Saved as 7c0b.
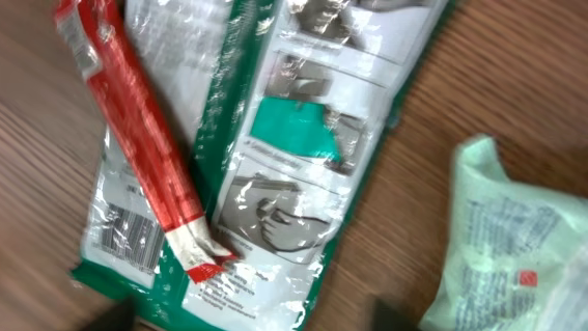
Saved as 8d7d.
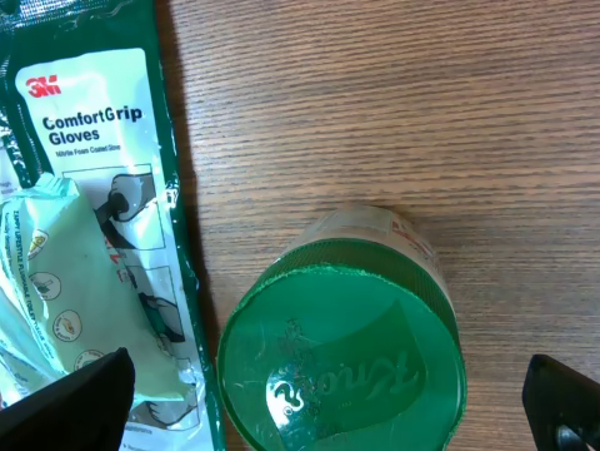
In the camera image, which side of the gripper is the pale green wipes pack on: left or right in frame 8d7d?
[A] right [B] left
[B] left
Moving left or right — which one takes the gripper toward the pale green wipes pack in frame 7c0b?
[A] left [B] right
[B] right
